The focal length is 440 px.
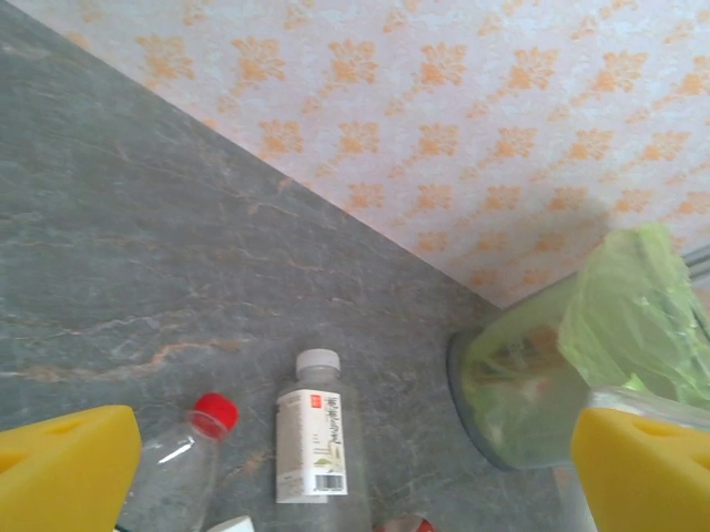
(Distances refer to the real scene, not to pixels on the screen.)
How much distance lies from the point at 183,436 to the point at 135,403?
53mm

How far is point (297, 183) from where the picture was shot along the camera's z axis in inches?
22.15

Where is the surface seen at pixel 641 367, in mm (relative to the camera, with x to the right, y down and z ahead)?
(280, 96, 414)

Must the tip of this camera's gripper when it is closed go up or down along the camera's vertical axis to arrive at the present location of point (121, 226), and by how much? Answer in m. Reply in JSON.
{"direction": "up", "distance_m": 0.068}

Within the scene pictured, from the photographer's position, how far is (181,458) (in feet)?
0.879

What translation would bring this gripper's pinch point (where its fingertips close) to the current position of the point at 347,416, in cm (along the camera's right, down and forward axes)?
(-0.3, 9.4, 28.1)

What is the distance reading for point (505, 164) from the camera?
55.7 cm

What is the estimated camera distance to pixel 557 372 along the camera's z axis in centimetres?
50.5

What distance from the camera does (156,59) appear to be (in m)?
0.438

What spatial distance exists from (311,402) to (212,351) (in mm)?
94

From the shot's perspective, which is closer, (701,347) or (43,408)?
(43,408)

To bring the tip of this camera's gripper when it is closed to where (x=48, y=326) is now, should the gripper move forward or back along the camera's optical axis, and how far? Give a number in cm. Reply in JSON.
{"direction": "forward", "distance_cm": 19.7}

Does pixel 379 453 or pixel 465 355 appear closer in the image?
pixel 379 453

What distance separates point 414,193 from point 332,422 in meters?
0.343

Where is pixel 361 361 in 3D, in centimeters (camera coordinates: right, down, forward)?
(1.3, 10.7, 49.2)

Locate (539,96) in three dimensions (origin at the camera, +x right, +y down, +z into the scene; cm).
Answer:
(21.1, -18.9, 48.1)

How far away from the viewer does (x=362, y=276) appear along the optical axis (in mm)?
568

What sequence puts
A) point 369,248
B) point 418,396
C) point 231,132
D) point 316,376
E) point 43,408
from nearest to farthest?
point 43,408 < point 316,376 < point 231,132 < point 418,396 < point 369,248

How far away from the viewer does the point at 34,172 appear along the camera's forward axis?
1.086ft

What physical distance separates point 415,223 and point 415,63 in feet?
0.797

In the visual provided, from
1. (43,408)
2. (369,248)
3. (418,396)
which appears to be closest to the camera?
(43,408)

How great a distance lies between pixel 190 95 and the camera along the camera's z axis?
471mm

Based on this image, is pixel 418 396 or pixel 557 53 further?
pixel 418 396

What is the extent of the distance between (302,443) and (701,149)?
0.593m

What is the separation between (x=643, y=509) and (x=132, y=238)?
0.376 m

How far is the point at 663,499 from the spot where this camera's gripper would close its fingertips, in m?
0.055

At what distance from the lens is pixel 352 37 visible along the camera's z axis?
0.426 metres
